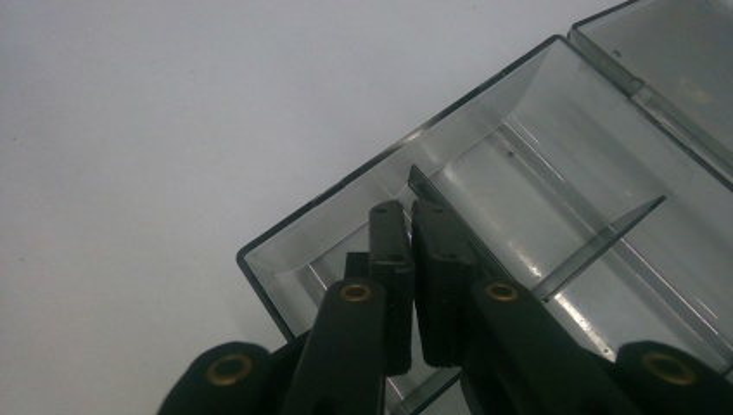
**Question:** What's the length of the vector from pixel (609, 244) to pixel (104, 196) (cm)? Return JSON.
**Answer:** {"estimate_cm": 20.2}

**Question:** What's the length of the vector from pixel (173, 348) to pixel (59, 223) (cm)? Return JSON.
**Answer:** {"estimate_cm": 7.3}

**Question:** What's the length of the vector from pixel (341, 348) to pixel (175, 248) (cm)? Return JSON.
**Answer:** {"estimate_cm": 11.8}

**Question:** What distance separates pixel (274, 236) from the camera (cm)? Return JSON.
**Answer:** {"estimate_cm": 10.2}

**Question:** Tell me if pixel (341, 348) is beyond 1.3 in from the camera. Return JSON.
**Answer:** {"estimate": true}

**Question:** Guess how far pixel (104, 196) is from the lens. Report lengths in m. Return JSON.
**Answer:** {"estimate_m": 0.157}

